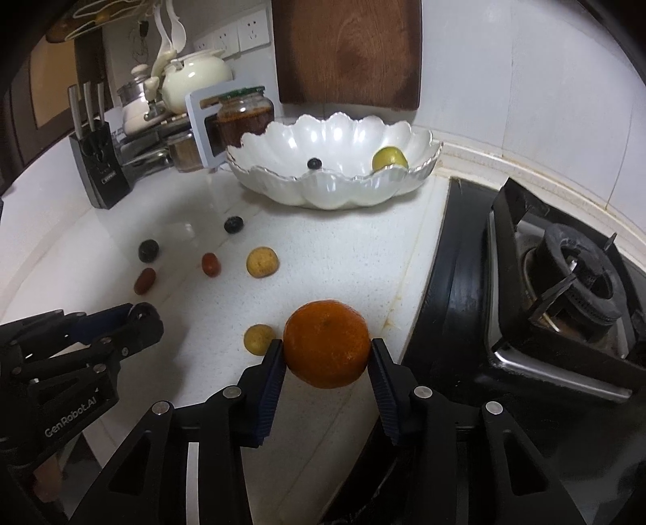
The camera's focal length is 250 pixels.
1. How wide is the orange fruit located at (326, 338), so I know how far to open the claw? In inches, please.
For the orange fruit located at (326, 338), the width is 1.5 in.
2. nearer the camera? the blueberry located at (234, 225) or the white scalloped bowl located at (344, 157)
Of the blueberry located at (234, 225) and the white scalloped bowl located at (344, 157), the one in front from the camera's view is the blueberry.
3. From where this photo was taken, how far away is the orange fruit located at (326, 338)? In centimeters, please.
In this image, the depth of the orange fruit located at (326, 338) is roughly 10.4 cm.
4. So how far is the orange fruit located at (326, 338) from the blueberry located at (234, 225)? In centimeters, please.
Measured in 3D, the distance from the orange fruit located at (326, 338) to the blueberry located at (234, 225) is 20.1 cm.
